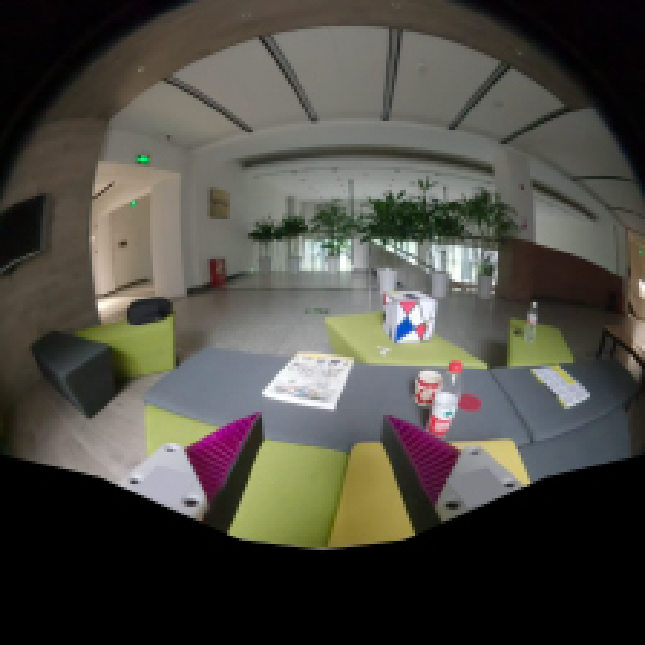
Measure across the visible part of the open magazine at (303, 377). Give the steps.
Real span ≈ 24.7 cm
Edges: (277, 373), (343, 384)
Span in pixels = √((343 − 277)² + (384 − 373)²) = 67 px
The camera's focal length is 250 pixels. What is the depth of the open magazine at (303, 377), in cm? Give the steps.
Depth = focal length × real span / span in pixels = 250 × 24.7 / 67 = 92.2 cm
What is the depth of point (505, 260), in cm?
375.6
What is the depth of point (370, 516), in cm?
35.8
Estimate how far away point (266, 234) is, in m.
6.243
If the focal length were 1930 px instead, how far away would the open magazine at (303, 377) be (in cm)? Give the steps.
Depth = focal length × real span / span in pixels = 1930 × 24.7 / 67 = 711.5 cm
